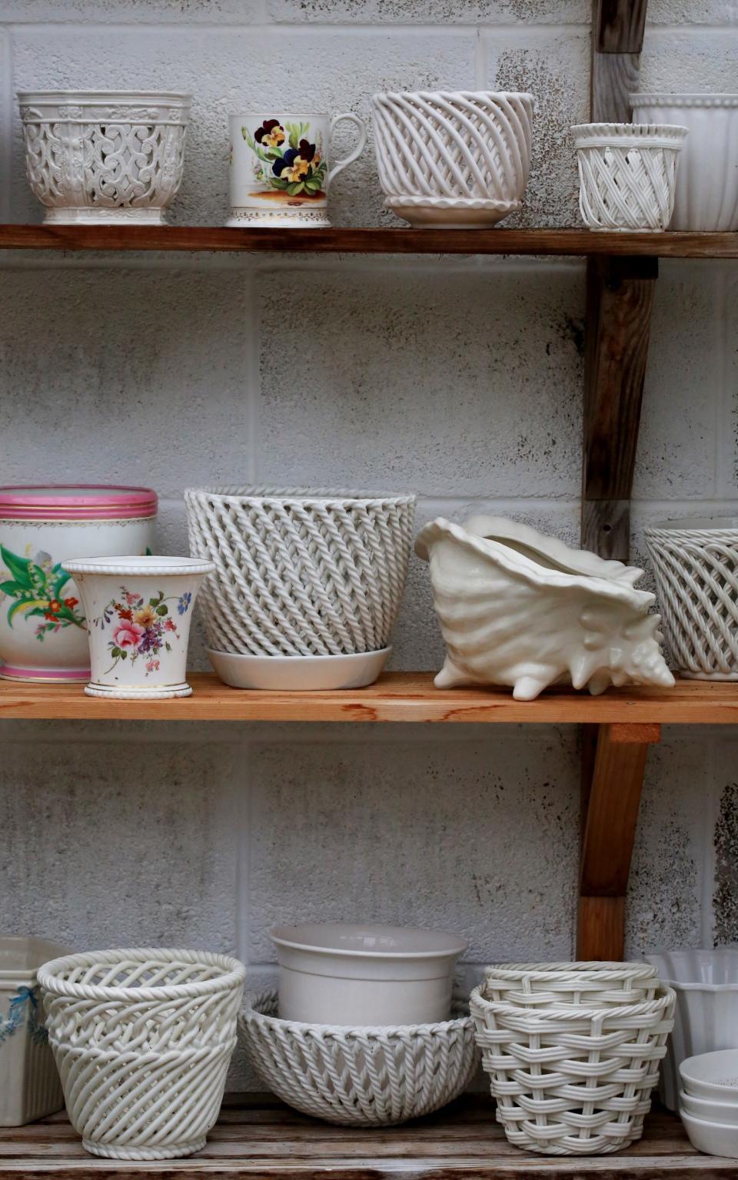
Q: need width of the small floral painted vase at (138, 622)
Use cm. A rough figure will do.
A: Approximately 11 centimetres
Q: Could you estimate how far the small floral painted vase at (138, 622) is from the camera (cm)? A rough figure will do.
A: Approximately 176 centimetres
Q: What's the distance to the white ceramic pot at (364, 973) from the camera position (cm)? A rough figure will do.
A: Approximately 185 centimetres
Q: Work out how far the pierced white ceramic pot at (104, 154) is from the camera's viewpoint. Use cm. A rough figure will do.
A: Approximately 178 centimetres
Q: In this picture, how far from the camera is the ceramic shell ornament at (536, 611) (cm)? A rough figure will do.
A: Approximately 178 centimetres
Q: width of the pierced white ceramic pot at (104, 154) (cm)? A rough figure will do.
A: Approximately 12 centimetres
